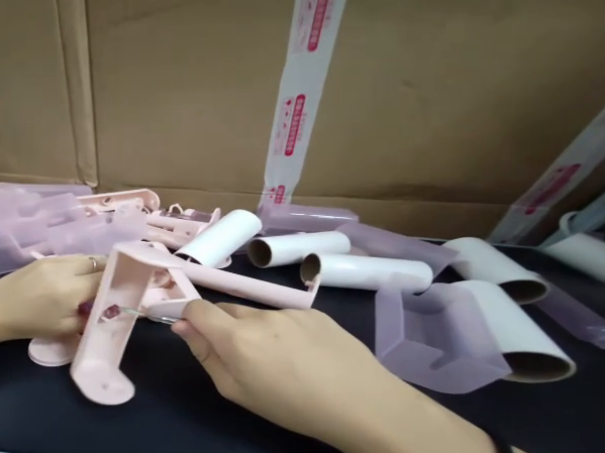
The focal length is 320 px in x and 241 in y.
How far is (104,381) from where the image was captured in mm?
152

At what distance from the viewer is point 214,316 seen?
0.159 meters

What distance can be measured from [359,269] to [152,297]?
0.194 meters

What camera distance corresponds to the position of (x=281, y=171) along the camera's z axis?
461mm

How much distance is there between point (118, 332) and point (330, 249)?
0.257 metres

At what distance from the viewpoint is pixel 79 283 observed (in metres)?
0.154

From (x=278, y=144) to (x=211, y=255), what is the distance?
0.702ft

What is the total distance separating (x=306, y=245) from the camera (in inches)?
14.56

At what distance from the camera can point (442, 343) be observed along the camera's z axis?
31.5 centimetres

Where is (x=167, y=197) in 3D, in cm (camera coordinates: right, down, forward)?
(-17.7, -6.0, 43.8)

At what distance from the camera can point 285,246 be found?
35.6 cm

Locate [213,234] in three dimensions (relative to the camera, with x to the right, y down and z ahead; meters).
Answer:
(-0.082, 0.007, 0.325)

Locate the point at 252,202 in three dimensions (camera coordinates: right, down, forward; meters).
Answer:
(-0.065, -0.045, 0.473)

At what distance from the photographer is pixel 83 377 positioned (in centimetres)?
14.9

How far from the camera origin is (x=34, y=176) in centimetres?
35.9
